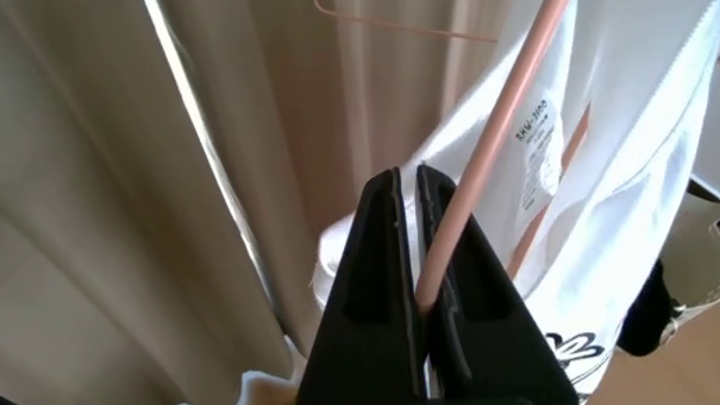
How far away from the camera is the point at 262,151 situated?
66.6cm

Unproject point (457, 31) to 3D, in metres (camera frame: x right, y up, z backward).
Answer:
(0.150, 0.263, -0.689)

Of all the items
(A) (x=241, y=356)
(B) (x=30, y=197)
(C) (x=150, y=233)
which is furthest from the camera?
(A) (x=241, y=356)

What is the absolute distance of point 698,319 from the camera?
124.1 cm

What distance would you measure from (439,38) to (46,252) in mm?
619

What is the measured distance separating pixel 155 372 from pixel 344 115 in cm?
65.5

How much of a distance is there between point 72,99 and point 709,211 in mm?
1339

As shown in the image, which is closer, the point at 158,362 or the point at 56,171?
the point at 56,171

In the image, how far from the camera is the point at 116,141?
552mm

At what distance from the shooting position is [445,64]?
733mm

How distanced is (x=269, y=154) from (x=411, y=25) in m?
0.280

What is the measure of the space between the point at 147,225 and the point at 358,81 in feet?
1.234

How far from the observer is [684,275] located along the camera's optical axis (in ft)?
3.690

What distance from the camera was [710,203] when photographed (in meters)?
1.094

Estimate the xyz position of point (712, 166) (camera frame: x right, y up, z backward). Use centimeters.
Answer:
(109.7, 11.1, -135.8)

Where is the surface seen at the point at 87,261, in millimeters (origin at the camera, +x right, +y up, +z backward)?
(-378, -83, -632)

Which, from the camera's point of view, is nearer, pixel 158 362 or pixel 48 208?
pixel 48 208

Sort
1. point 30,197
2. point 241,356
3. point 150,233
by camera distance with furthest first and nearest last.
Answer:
point 241,356
point 150,233
point 30,197

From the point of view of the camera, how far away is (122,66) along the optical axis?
0.489m

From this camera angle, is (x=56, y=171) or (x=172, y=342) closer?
(x=56, y=171)

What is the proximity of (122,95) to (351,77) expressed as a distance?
30.1cm

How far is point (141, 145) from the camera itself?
0.570 m

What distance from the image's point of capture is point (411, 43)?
0.667 meters
